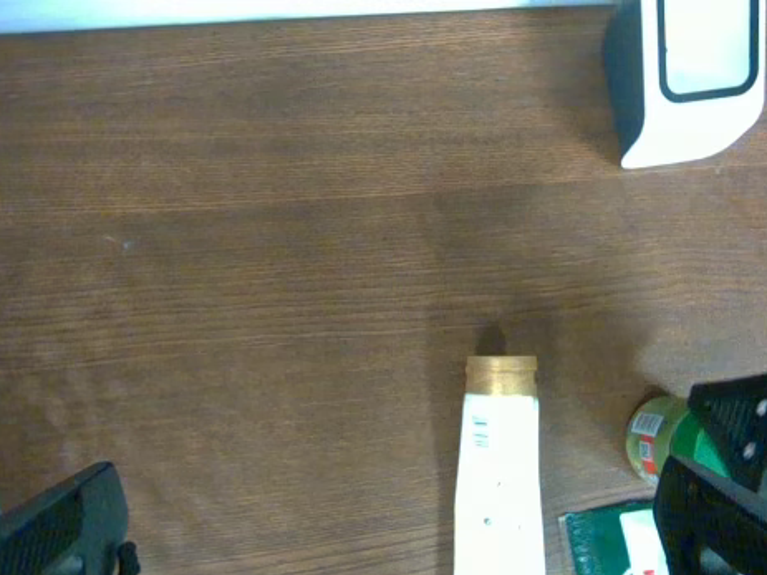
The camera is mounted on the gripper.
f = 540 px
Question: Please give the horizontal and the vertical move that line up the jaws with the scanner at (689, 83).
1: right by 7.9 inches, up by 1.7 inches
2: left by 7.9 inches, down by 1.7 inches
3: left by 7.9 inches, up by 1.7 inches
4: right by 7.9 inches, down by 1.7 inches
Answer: 1

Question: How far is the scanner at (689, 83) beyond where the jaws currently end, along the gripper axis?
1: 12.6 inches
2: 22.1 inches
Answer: 1

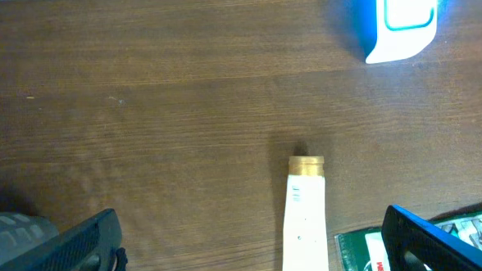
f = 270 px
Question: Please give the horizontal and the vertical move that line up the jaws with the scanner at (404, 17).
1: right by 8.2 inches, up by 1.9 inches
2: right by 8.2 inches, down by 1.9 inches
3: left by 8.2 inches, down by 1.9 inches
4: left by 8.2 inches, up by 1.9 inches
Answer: 1

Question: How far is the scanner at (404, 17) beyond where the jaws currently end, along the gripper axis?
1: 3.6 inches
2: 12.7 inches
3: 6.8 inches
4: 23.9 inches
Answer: 2

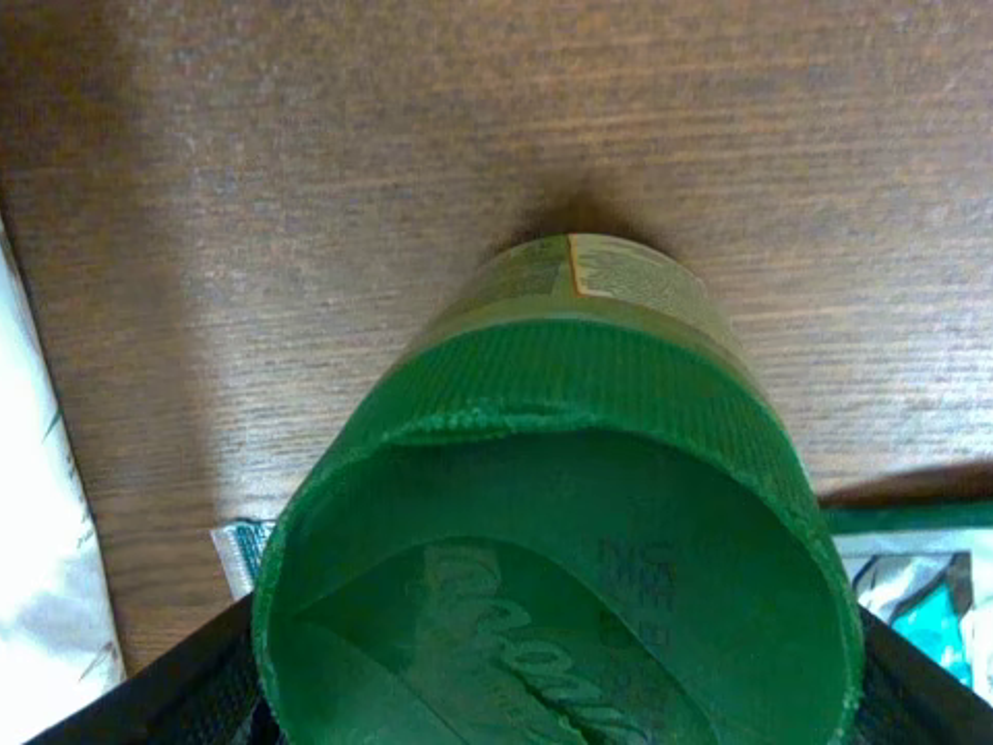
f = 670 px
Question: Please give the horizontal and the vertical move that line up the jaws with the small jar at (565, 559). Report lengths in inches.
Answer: Right by 0.1 inches, up by 0.7 inches.

